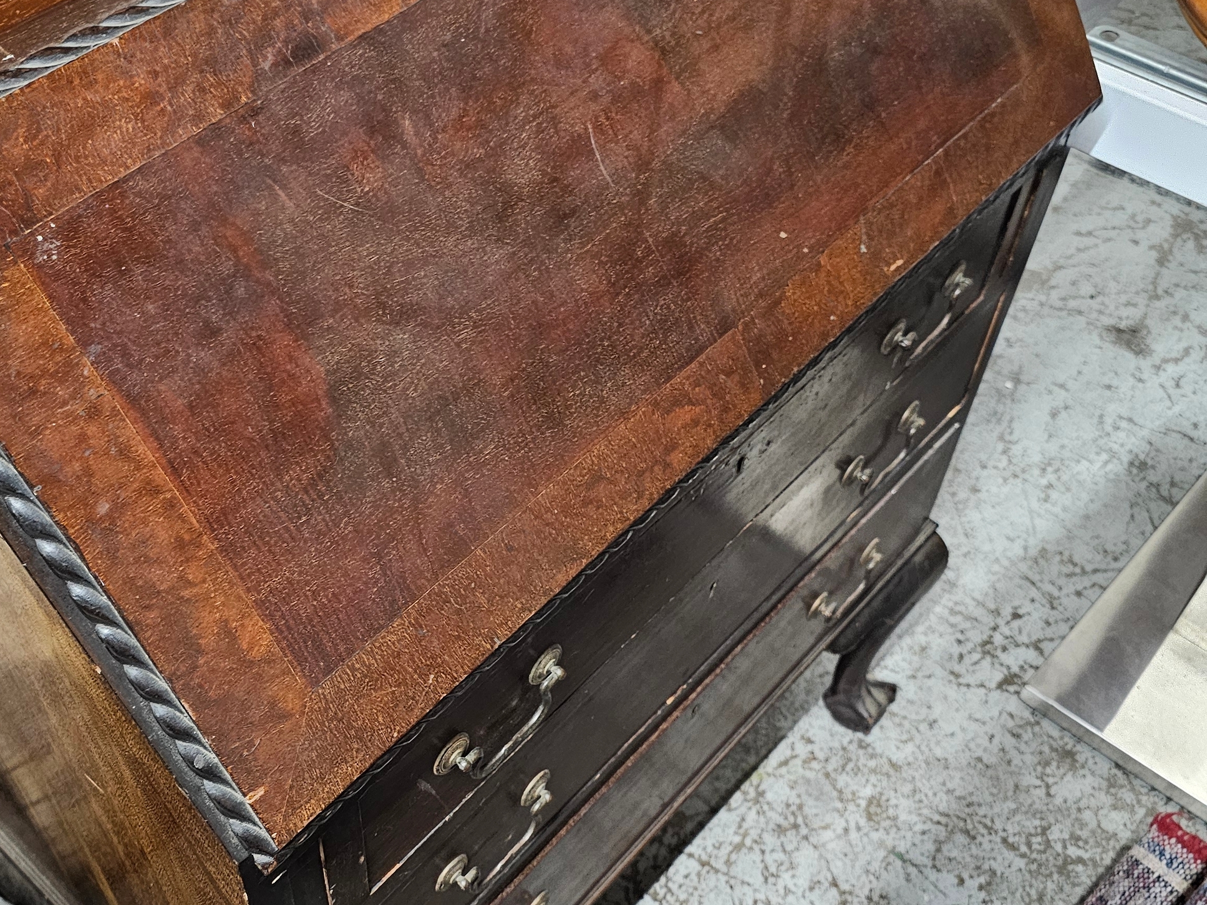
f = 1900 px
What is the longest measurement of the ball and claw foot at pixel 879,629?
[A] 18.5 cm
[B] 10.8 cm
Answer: [A]
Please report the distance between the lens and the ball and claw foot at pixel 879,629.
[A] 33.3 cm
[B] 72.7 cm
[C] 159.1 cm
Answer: [C]
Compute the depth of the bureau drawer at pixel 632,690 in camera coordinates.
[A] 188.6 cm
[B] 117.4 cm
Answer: [B]
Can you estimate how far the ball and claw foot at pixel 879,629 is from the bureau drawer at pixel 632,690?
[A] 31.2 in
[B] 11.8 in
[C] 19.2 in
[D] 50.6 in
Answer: [C]
